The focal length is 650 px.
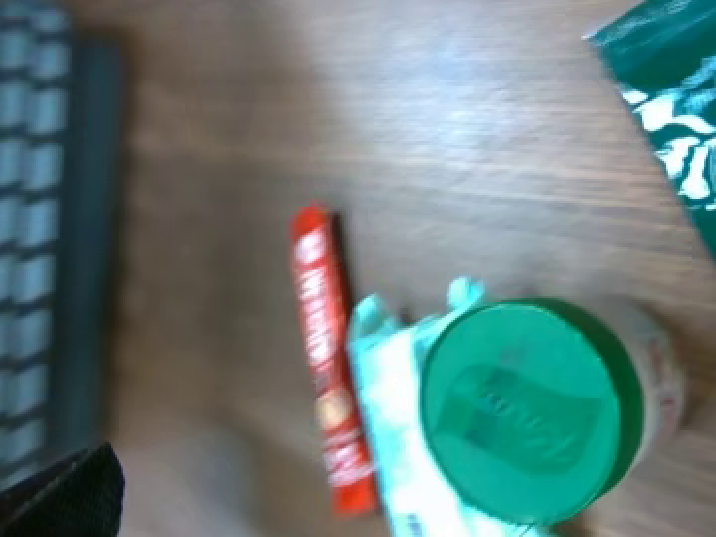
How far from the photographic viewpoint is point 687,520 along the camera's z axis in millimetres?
230

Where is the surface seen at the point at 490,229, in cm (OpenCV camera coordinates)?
(6.0, -1.7, 28.5)

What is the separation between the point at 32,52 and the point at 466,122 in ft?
0.98

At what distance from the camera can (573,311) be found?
0.19m

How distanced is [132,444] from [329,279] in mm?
218

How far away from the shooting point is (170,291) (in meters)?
0.44

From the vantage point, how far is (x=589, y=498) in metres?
0.17

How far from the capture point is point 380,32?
32.9 cm

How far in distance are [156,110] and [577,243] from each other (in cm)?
31.3

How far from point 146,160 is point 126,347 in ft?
0.42

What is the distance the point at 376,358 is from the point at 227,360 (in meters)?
0.14

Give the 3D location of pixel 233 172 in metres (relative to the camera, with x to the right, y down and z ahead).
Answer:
(-0.073, -0.059, 0.398)

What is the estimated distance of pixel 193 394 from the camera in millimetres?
418

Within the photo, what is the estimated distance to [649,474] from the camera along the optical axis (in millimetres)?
239

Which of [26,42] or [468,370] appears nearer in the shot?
[468,370]

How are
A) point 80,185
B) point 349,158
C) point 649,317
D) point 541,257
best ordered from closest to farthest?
point 649,317, point 541,257, point 349,158, point 80,185

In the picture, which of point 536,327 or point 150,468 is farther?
point 150,468

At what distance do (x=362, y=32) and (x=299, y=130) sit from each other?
0.212 feet

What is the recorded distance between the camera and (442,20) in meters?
0.30

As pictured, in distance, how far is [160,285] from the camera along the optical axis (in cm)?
44.2

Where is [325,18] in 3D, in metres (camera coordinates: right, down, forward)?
(-0.017, -0.137, 0.354)

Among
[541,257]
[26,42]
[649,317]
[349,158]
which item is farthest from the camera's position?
[26,42]

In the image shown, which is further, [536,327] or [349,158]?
[349,158]
